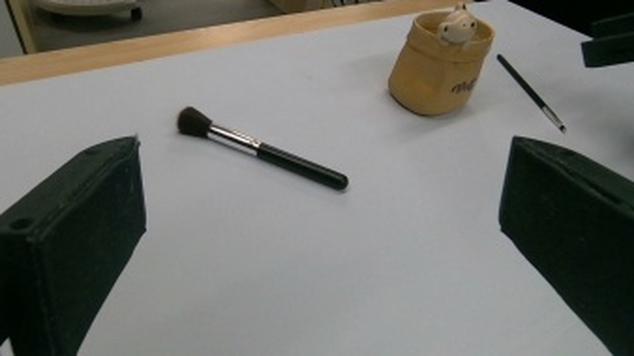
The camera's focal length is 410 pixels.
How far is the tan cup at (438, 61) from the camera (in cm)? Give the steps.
Real size ~ 7.2 cm
Opposite edges: (404, 47), (476, 78)
Size in the image = sqrt((476 - 404)**2 + (78 - 47)**2) = 78 px
Depth = focal length * real size / size in the image = 410 * 7.2 / 78 = 37.8 cm
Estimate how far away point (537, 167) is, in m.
0.083
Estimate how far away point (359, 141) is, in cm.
35.4
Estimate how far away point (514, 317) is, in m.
0.235
